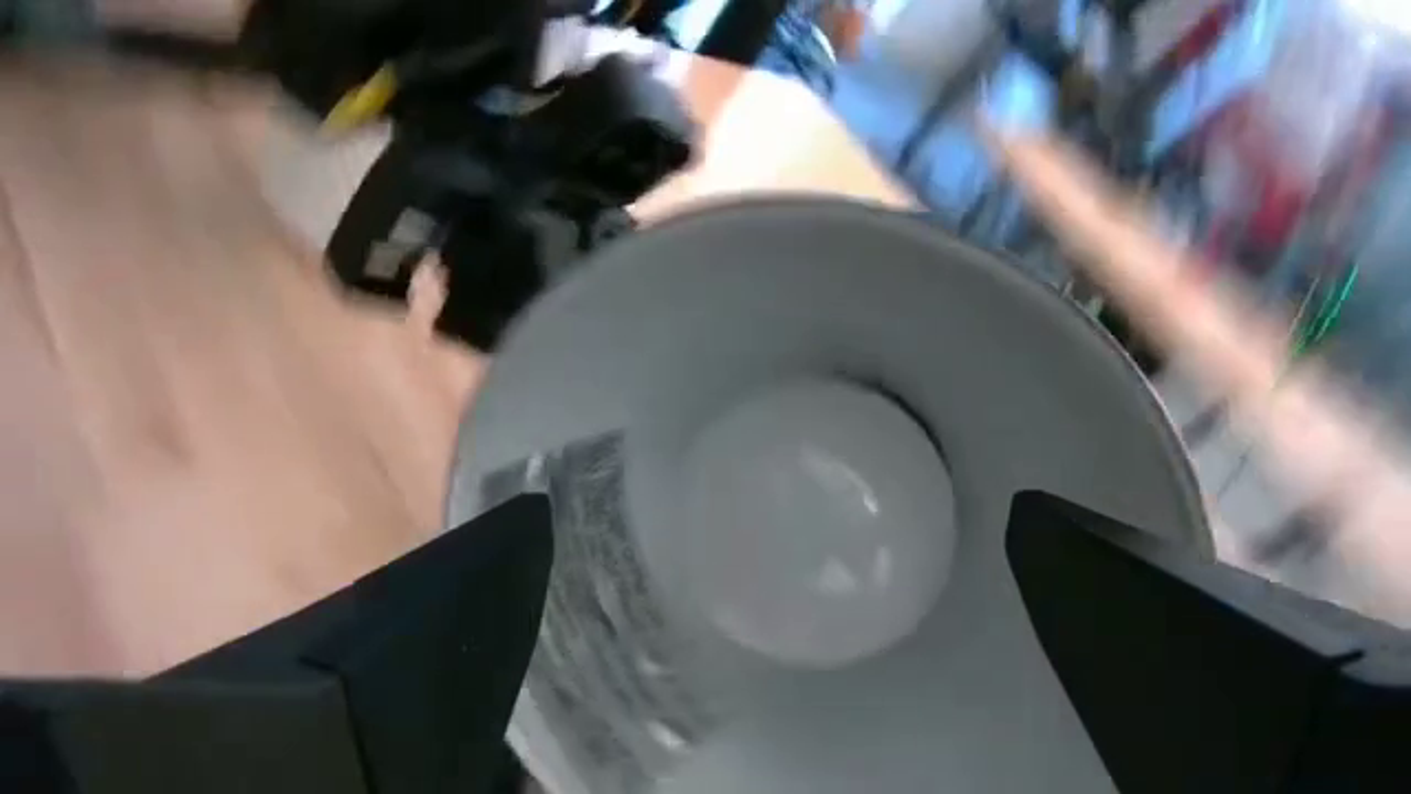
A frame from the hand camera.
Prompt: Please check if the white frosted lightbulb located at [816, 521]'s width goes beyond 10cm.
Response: No.

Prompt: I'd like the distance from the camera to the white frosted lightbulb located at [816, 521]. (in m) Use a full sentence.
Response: The white frosted lightbulb located at [816, 521] lies at roughly 0.178m from the camera.

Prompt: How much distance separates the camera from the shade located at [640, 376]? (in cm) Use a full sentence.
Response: Along the camera's viewing axis, the shade located at [640, 376] is 16.0cm out.

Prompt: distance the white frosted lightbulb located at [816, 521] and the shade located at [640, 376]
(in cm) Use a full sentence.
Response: A string stretched from the white frosted lightbulb located at [816, 521] to the shade located at [640, 376] would measure 5.8cm.

